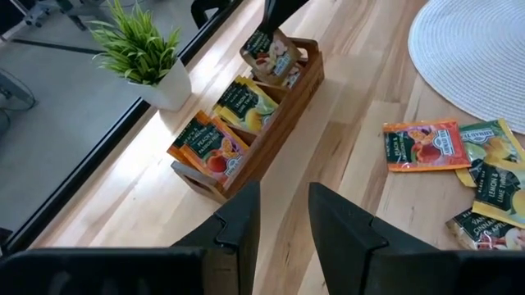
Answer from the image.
The up/down offset of the brown packet at (271,53) from the tool axis, in the tool frame, is 5.5 cm up.
Compared with the fingertips, the pale apple tea packet at (487,136) sits off to the side by 22.4 cm to the right.
From the viewpoint of this photo, the brown packet at (271,53) is 34.4 cm away.
The approach depth from the fingertips to the pale apple tea packet at (487,136) is about 16.9 cm.
